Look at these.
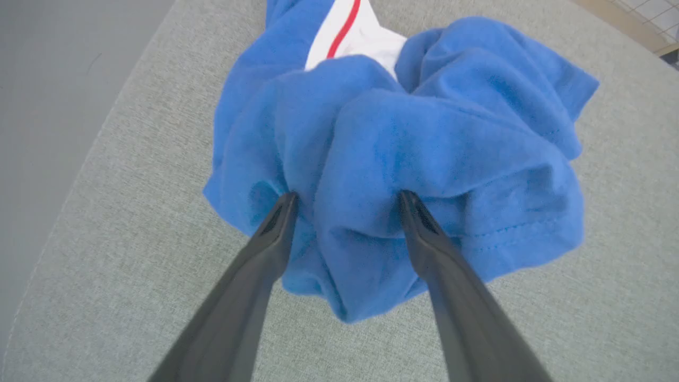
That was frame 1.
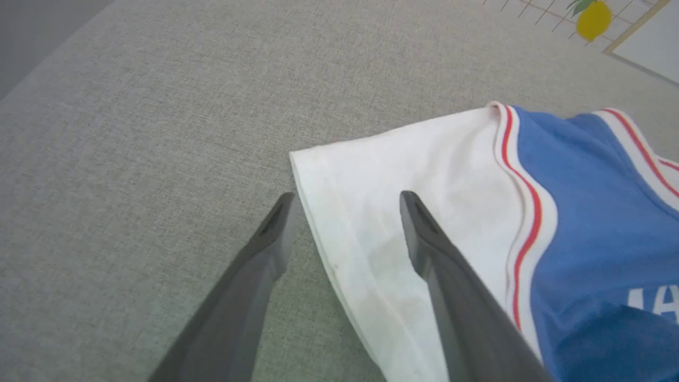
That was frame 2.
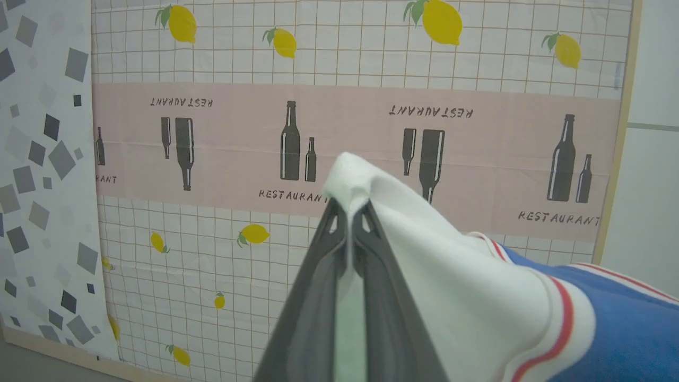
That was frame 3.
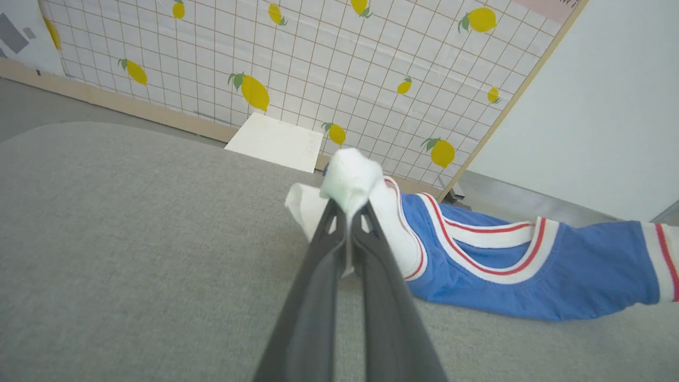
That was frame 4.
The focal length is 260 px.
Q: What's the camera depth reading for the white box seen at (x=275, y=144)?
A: about 68.8 centimeters
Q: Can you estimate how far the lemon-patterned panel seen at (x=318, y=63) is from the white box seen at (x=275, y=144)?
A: about 23.6 centimeters
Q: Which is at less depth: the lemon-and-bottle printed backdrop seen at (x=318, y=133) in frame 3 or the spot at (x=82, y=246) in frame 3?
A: the lemon-and-bottle printed backdrop seen at (x=318, y=133) in frame 3
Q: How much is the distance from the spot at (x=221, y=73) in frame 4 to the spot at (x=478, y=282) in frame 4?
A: about 75.1 centimeters
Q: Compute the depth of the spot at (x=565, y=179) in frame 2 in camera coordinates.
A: about 15.6 centimeters
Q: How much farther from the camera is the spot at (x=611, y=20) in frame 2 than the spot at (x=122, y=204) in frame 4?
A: 38.8 centimeters
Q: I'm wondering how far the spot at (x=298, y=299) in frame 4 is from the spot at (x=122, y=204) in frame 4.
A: about 20.8 centimeters
